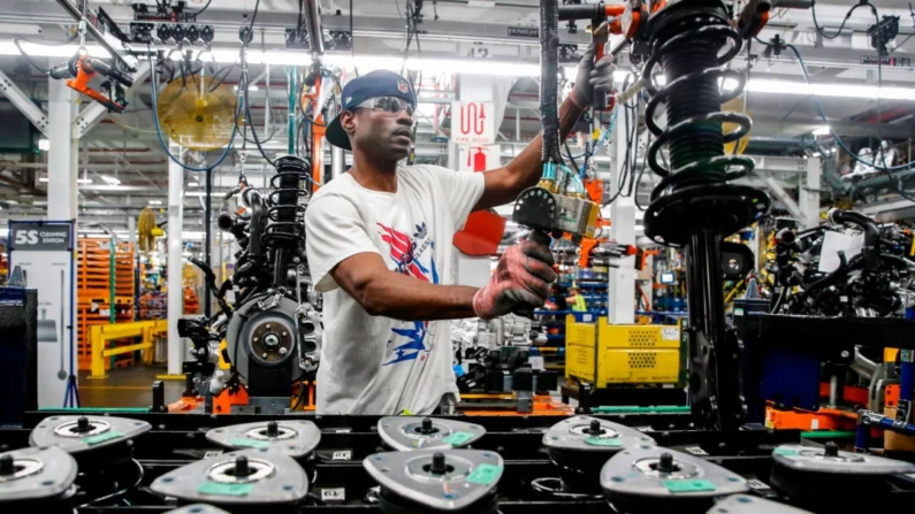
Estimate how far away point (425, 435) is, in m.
1.094
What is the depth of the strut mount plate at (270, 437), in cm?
103.9
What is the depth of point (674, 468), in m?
0.830
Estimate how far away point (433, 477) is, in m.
0.816
